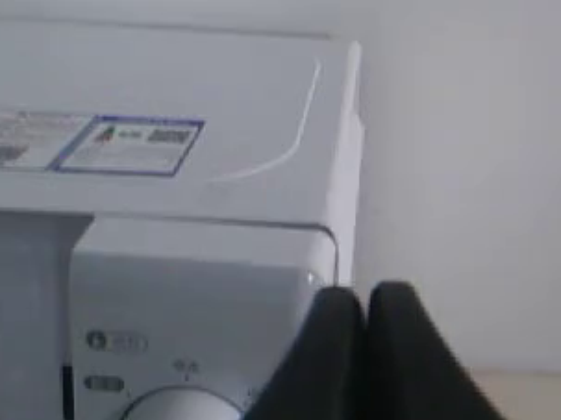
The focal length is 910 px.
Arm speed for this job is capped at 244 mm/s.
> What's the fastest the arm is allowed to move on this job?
The arm may move at up to 244 mm/s.
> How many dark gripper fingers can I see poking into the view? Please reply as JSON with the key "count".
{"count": 2}
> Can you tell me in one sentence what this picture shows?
A blurry close-up of a white appliance with stickers on top and a control panel with a round dial on its front, with dark gripper fingers reaching in from the bottom.
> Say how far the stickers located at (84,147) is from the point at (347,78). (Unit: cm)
16.1 centimeters.
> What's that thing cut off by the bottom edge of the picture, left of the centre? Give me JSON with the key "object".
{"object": "round white dial"}
